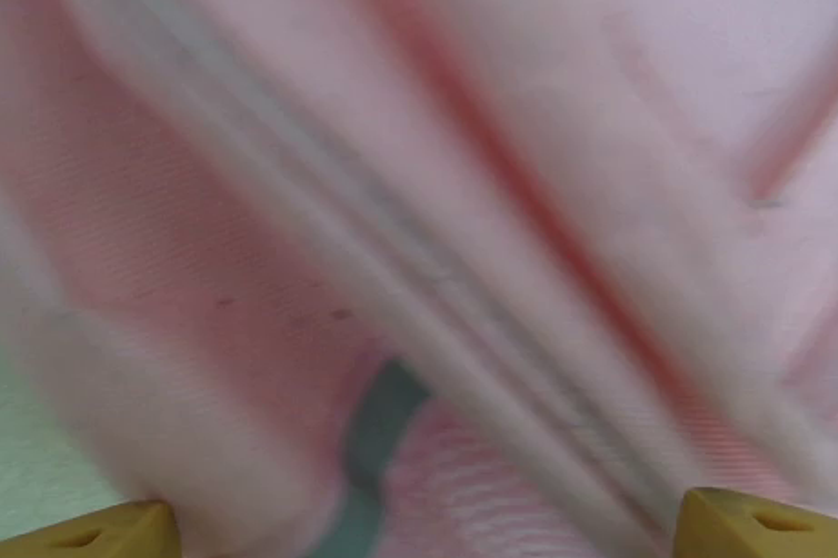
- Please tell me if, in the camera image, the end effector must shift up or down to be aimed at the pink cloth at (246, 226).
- Up
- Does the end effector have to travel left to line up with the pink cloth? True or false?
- True
